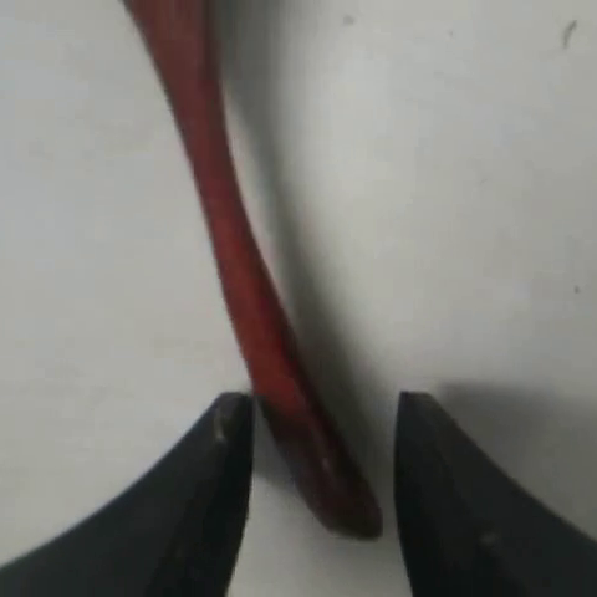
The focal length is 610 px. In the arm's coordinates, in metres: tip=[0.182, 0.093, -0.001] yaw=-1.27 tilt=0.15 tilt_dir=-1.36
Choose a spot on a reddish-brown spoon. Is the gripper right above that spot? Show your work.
Reddish-brown spoon: pixel (177, 27)
Spot straight below the gripper: (326, 427)
Error right in the image ≈ -0.024 m
Error up in the image ≈ 0.074 m
Image right, in the arm's axes = (cos(yaw), sin(yaw)) = (cos(-1.27), sin(-1.27)) = (0.296, -0.955)
Image up, in the arm's axes = (-sin(yaw), cos(yaw)) = (0.955, 0.296)
Move = error right · image right + error up · image up = -0.024 · (0.296, -0.955) + 0.074 · (0.955, 0.296) = (0.064, 0.045) m
New position = tip + move = (0.182, 0.093) + (0.064, 0.045) = (0.246, 0.138) m
Distance to move = √(0.064² + 0.045²) = 0.078 m
Lined up (within 0.02 m)? 0.078 ≥ 0.02, so no
